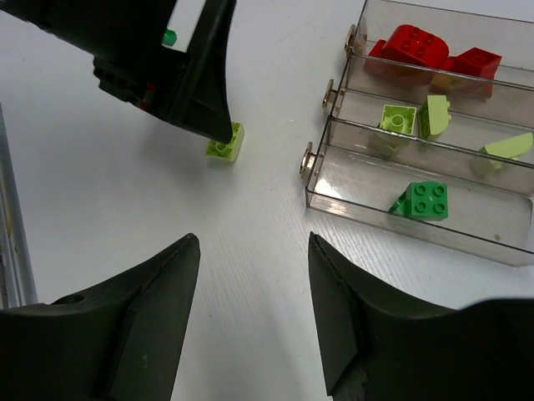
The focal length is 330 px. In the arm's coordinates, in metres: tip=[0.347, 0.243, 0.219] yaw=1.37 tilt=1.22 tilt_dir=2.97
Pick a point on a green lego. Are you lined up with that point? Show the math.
Green lego: at (428, 200)
Going straight down, the gripper lands at: (278, 284)
Error right in the picture ≈ 0.141 m
Error up in the picture ≈ 0.068 m
Picture right, in the arm's axes = (cos(yaw), sin(yaw)) = (cos(1.37), sin(1.37)) = (0.199, 0.980)
Picture up, in the arm's axes = (-sin(yaw), cos(yaw)) = (-0.980, 0.199)
Move = error right * picture right + error up * picture up = 0.141 * (0.199, 0.980) + 0.068 * (-0.980, 0.199) = (-0.039, 0.152) m
Target = tip + move = (0.347, 0.243) + (-0.039, 0.152) = (0.308, 0.395) m
Distance to move = sqrt((-0.039)^2 + 0.152^2) = 0.157 m
Lined up (within 0.02 m)? 0.157 >= 0.02, so no
